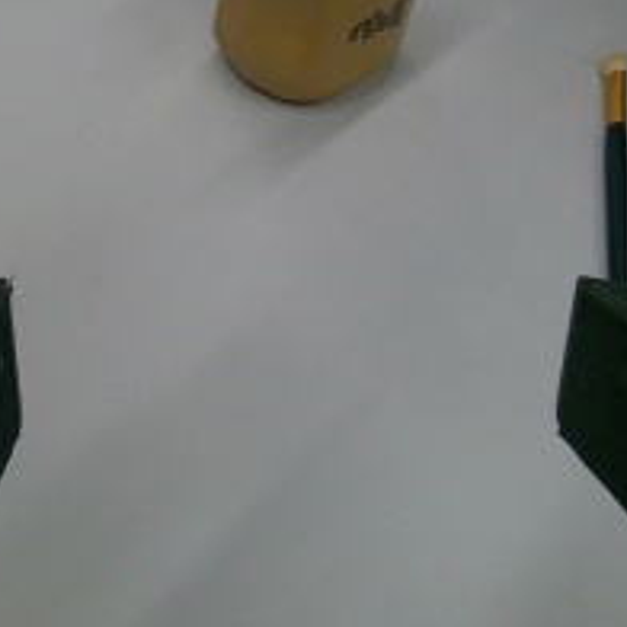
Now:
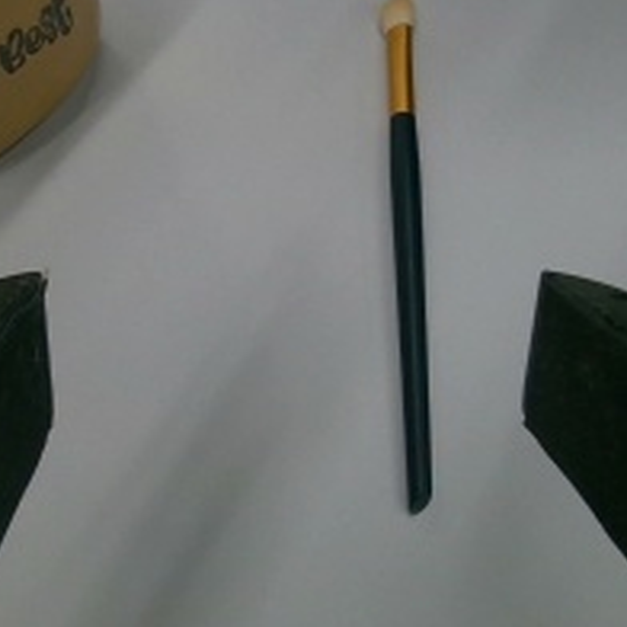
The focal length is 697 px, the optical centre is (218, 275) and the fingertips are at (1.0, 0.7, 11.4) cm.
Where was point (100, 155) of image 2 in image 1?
[393, 113]
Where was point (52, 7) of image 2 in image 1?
[399, 5]
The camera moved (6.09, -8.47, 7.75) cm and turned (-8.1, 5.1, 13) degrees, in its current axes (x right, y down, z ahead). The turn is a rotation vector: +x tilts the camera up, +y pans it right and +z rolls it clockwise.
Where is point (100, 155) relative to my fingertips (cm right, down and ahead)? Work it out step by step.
Same point in image 1: (393, 113)
Lens distortion: small
Without the rotation = (393, 113) rotated by (8.1, -5.1, -13) degrees = (282, -21)
Shift in x = 282 − 100 = 182 px
Pixels from centre = 282 − 218 = 64 px
Depth = (focal length × move right − pixels from centre × move ahead) / shift = (697 × 6.09 − 64 × 7.75) / 182 = (4244.73 − 496) / 182 = 3748.73 / 182 = 20.6 cm
Right of the camera = (x − centre x) × depth / focal length = (100 − 218) × 20.6 / 697 = -3.5 cm
Down from the camera = (y − centre y) × depth / focal length = (155 − 275) × 20.6 / 697 = -3.5 cm
Offset = (right, down, depth) − fingertips = (-3.5, -3.5, 20.6) − (1.0, 0.7, 11.4) = (-4.5, -4.2, 9.2) cm
Is that point where the fingertips would close? no
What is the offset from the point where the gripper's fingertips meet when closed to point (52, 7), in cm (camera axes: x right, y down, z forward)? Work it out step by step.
Same point in image 1: (399, 5)
Lens distortion: small
Without the rotation = (399, 5) rotated by (8.1, -5.1, -13) degrees = (265, -139)
Shift in x = 265 − 52 = 213 px
Pixels from centre = 265 − 218 = 47 px
Depth = (focal length × move right − pixels from centre × move ahead) / shift = (697 × 6.09 − 47 × 7.75) / 213 = (4244.73 − 364.25) / 213 = 3880.48 / 213 = 18.2 cm
Right of the camera = (x − centre x) × depth / focal length = (52 − 218) × 18.2 / 697 = -4.3 cm
Down from the camera = (y − centre y) × depth / focal length = (7 − 275) × 18.2 / 697 = -7.0 cm
Offset = (right, down, depth) − fingertips = (-4.3, -7.0, 18.2) − (1.0, 0.7, 11.4) = (-5.3, -7.7, 6.8) cm
Is that point where the fingertips would close? no
